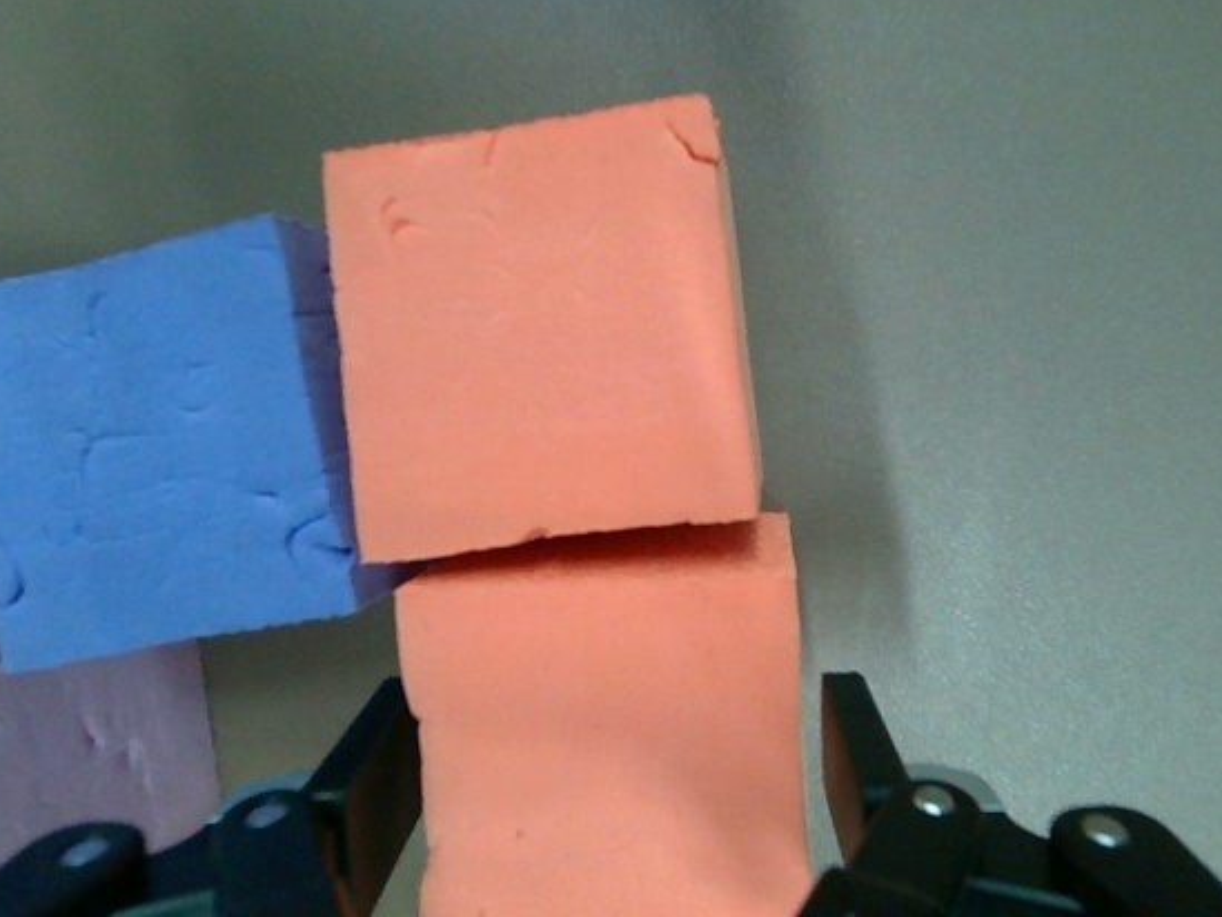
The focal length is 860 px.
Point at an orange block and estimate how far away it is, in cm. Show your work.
Location: (604, 682)
Endpoints: (422, 742), (797, 713)
Span in the image = sqrt((797 - 422)^2 + (742 - 713)^2) = 376 px
Real span ≈ 5.5 cm
Depth = focal length * real span / span in the image = 860 * 5.5 / 376 = 12.6 cm
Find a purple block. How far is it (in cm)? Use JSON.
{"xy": [90, 740], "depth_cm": 16.0}
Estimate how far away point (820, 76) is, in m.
0.177
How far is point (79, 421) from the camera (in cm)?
13.1
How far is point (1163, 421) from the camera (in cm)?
17.0
